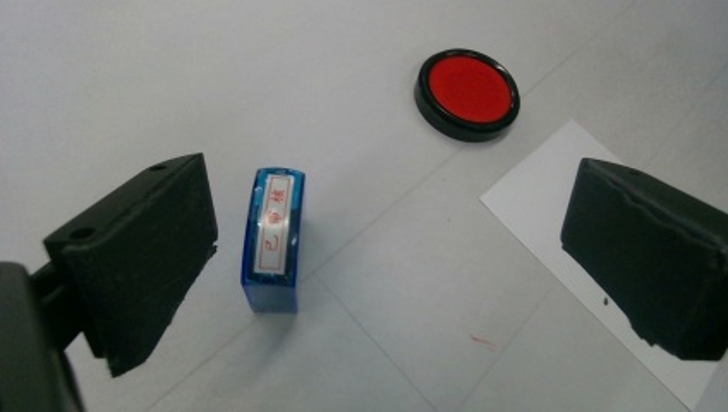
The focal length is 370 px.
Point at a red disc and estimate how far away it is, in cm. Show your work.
Location: (469, 86)
Edges: (431, 69), (508, 108)
Apparent span = sqrt((508 - 431)^2 + (108 - 69)^2) = 86 px
Physical span ≈ 5.5 cm
Depth = focal length * physical span / apparent span = 370 * 5.5 / 86 = 23.7 cm
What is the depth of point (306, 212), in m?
0.198
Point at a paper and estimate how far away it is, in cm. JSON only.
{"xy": [526, 199], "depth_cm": 22.4}
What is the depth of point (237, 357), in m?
0.163
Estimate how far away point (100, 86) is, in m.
0.210
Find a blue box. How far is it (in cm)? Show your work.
Location: (268, 273)
Edges: (247, 238), (298, 242)
Apparent span = sqrt((298 - 247)^2 + (242 - 238)^2) = 51 px
Physical span ≈ 1.8 cm
Depth = focal length * physical span / apparent span = 370 * 1.8 / 51 = 13.1 cm
